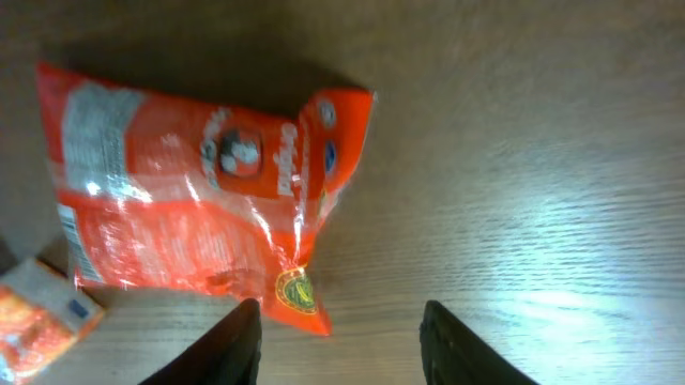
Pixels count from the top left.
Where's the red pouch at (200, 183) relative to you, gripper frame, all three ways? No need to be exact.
52 millimetres left, 20 millimetres up, 47 millimetres forward

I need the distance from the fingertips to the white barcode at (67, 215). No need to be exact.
About 132 millimetres

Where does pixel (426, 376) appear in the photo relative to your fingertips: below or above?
Below

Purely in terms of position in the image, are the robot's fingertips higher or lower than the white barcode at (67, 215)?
Lower

